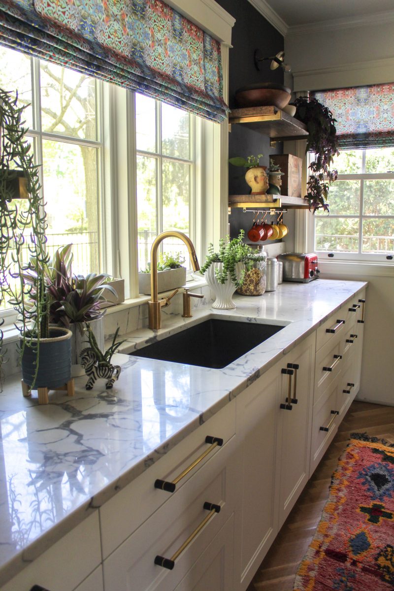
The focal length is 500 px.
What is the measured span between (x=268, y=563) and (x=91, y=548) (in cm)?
142

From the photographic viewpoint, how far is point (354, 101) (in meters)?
3.68

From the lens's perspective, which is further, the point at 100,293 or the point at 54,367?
the point at 100,293

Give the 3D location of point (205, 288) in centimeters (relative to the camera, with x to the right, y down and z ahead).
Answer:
(5, -4, 271)

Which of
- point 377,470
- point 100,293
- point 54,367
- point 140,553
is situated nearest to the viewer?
point 140,553

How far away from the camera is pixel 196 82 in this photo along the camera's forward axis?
2.38 m

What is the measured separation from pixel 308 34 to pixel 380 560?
3.43 m

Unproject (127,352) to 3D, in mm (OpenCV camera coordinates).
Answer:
(-260, 212, 1851)

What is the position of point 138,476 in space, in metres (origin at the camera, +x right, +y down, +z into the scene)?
(-0.12, 0.38, 1.03)

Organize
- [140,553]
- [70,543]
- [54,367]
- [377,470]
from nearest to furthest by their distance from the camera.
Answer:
[70,543]
[140,553]
[54,367]
[377,470]

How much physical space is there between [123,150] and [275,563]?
6.00 feet

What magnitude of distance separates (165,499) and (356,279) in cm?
299

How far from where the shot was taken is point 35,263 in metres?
1.26

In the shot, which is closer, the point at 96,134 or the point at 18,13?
the point at 18,13

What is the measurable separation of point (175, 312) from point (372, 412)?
204 centimetres

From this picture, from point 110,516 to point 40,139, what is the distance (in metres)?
1.27

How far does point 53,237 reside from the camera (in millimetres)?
1819

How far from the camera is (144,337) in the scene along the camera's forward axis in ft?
6.50

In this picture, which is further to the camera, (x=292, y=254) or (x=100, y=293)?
(x=292, y=254)

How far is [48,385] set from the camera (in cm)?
130

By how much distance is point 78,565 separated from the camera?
880 millimetres

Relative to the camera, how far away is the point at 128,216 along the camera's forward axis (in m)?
2.09

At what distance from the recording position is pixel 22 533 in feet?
2.55
